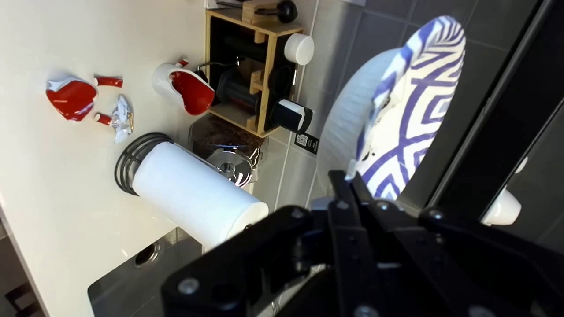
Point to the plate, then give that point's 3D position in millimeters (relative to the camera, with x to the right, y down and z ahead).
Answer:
(423,114), at (106, -34, 246)

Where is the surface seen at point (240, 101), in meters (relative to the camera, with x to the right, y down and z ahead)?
(-0.109, -0.149, 0.826)

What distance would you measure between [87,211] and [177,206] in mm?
228

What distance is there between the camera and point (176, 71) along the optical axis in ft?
2.298

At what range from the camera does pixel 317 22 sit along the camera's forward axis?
75.7 centimetres

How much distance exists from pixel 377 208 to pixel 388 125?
0.133 metres

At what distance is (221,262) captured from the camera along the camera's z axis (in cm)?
9.4

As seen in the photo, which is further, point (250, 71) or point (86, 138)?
point (250, 71)

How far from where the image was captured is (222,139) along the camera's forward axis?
0.860 m

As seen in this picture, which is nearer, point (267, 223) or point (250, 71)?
point (267, 223)

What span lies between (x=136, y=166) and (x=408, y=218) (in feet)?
2.448

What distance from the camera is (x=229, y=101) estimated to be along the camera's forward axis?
33.82 inches

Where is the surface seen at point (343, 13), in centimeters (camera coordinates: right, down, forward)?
(13.4, -32.4, 71.9)

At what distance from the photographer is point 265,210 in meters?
0.683

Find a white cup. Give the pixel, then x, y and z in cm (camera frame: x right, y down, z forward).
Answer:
(504, 209), at (31.1, 7.1, 45.4)

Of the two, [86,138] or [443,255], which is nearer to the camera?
[443,255]

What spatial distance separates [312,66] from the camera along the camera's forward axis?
0.808 meters

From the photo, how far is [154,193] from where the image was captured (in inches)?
27.45

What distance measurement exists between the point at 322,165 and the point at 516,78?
251 millimetres
